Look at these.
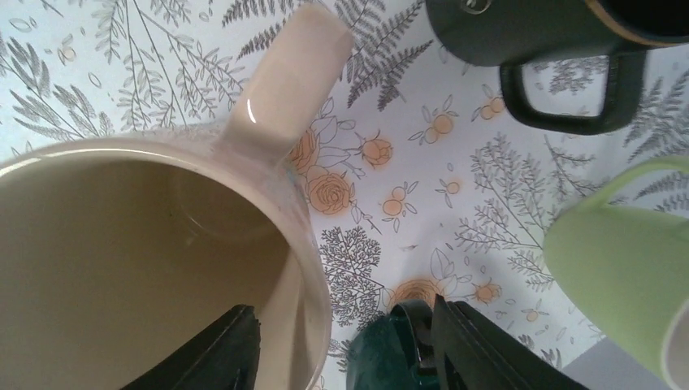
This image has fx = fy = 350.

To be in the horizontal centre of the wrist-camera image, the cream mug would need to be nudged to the right.
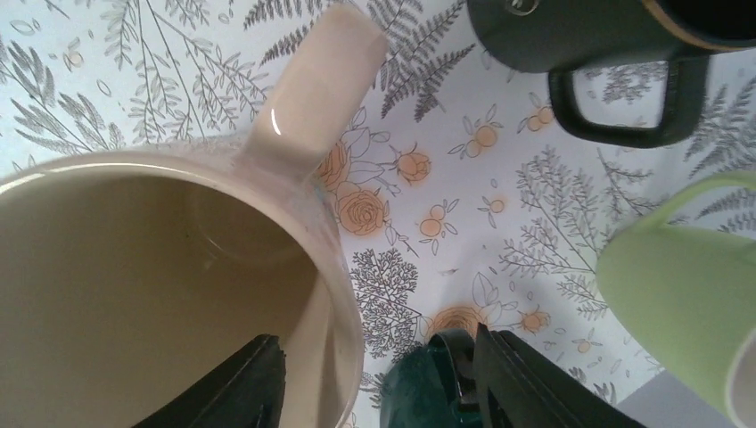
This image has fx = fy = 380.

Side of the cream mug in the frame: left.
